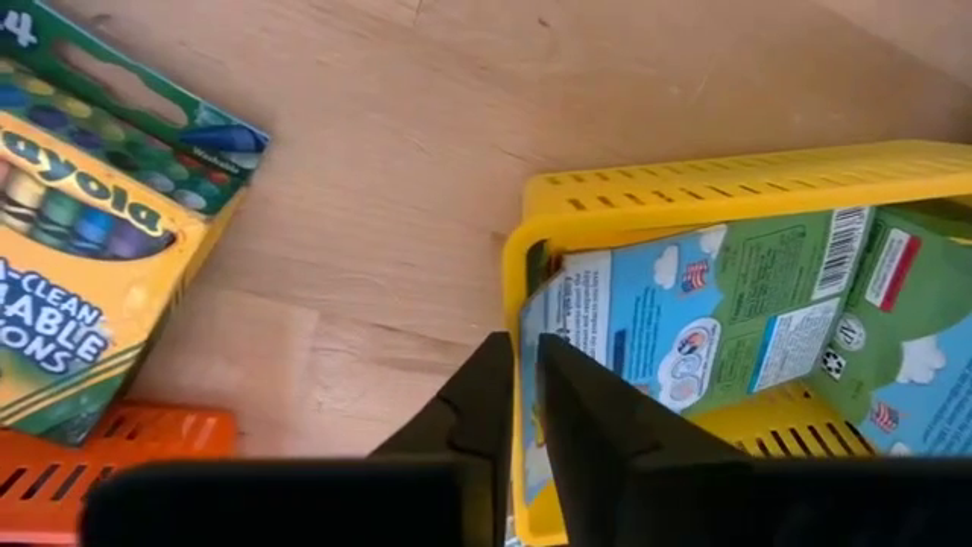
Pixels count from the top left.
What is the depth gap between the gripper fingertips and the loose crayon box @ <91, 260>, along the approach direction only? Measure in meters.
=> 0.023m
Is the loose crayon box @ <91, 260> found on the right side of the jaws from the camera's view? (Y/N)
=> N
